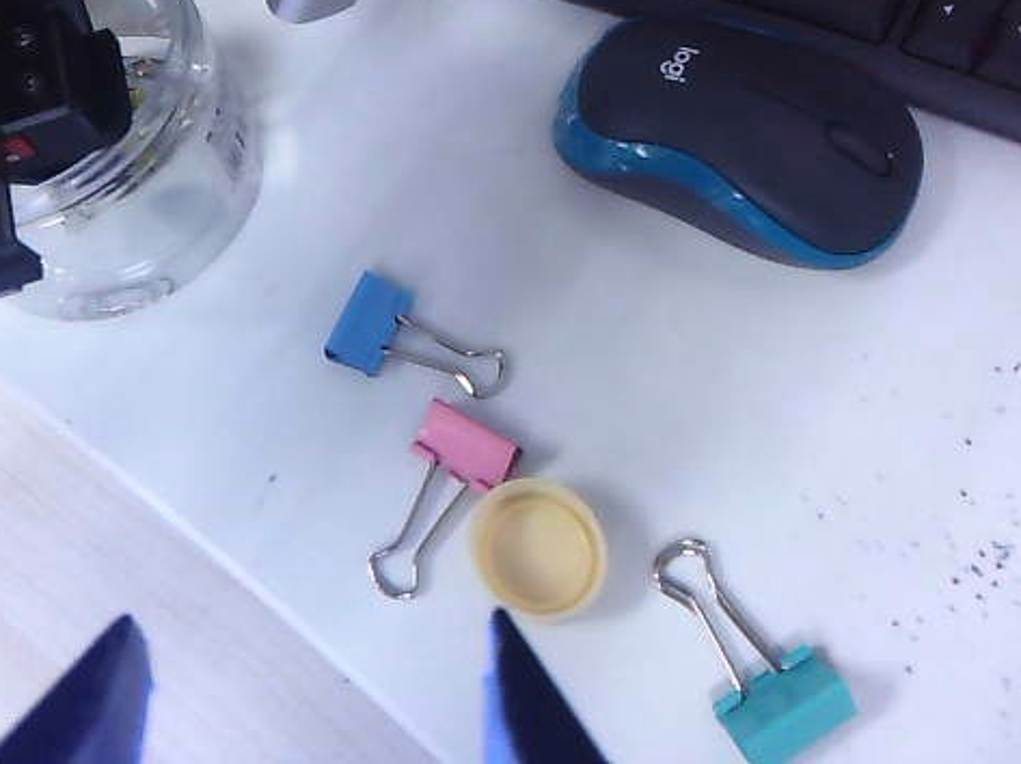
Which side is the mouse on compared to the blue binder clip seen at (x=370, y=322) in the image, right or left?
right
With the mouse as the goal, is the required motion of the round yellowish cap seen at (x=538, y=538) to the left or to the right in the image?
right
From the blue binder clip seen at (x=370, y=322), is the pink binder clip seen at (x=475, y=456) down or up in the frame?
down
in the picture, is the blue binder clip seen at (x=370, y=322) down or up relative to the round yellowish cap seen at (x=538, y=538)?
up
